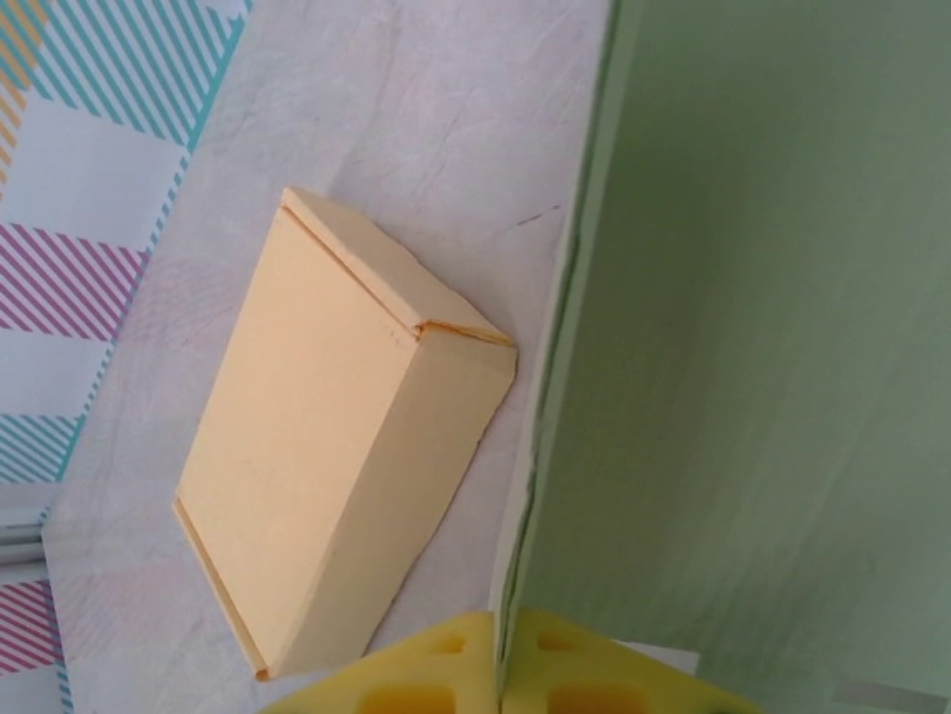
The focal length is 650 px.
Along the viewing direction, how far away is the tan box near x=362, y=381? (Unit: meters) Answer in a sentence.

In this image, the depth of the tan box near x=362, y=381 is roughly 0.204 m.

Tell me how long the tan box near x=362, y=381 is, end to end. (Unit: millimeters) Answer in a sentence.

Along its longest axis, the tan box near x=362, y=381 measures 161 mm.

